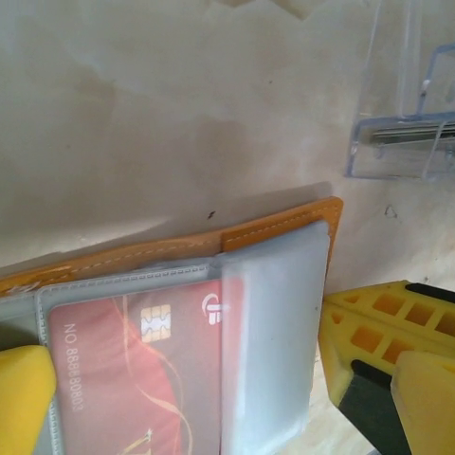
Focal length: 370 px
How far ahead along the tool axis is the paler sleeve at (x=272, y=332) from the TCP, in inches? 1.2 in.
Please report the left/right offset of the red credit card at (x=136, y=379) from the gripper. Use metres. 0.024 m to the left.
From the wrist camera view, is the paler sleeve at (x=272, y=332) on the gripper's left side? No.
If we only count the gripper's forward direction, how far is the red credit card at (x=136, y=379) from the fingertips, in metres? 0.006 m.
